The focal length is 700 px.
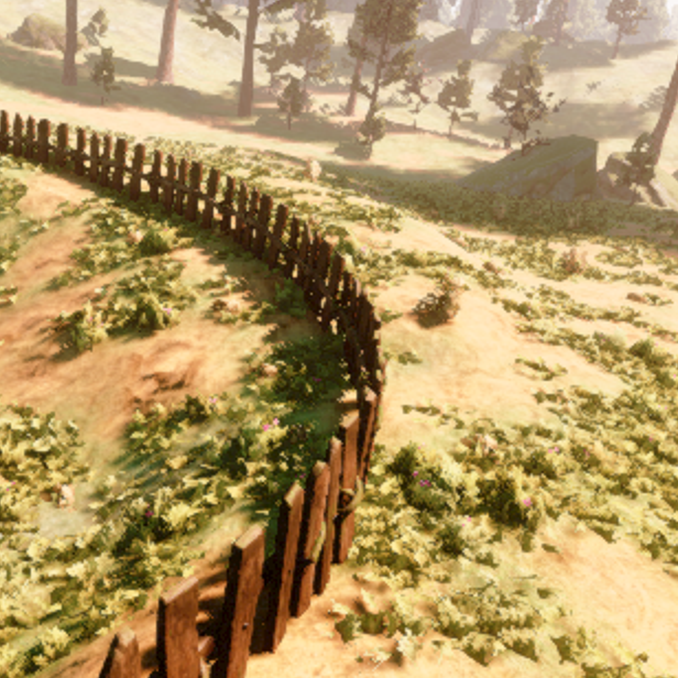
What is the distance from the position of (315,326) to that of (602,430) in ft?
15.0

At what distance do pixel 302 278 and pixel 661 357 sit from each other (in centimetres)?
661

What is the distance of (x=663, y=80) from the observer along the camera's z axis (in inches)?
2927

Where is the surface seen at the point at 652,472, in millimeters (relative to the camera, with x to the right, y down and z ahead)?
(3720, 1543, 8869)

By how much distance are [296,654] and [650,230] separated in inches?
1085

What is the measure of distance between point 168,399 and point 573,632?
20.6ft

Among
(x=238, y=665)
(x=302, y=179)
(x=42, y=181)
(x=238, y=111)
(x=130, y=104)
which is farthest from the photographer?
(x=238, y=111)

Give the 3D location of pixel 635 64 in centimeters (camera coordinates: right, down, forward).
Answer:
(3296, -3102, 7882)

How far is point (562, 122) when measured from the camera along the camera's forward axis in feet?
217

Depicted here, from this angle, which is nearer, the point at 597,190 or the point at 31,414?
the point at 31,414

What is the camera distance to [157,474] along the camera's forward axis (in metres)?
9.06

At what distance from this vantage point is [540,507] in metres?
7.32

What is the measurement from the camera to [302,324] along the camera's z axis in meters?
11.7

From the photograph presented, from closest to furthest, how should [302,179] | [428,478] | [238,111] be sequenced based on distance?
[428,478] < [302,179] < [238,111]

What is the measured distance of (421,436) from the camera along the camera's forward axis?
29.2 ft

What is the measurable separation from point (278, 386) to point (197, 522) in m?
2.84

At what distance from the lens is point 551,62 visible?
7856cm

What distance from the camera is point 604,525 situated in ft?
24.3

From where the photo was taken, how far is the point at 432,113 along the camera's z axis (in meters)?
67.4

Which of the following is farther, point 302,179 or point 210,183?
point 302,179

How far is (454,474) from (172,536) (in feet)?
9.92

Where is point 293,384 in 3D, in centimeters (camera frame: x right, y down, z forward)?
(-65, 58, 971)

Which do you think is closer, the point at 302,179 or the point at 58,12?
the point at 302,179
